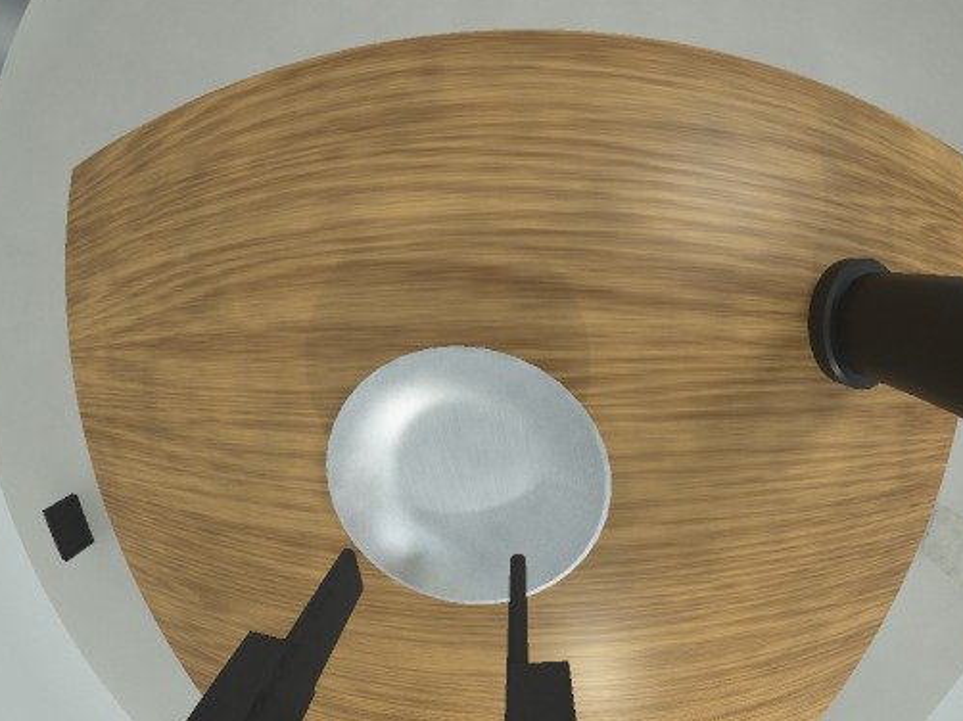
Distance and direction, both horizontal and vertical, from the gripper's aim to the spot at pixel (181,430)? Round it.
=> left by 24 centimetres, up by 2 centimetres
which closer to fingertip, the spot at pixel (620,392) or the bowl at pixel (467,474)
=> the bowl
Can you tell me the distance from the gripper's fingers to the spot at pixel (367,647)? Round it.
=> approx. 23 centimetres
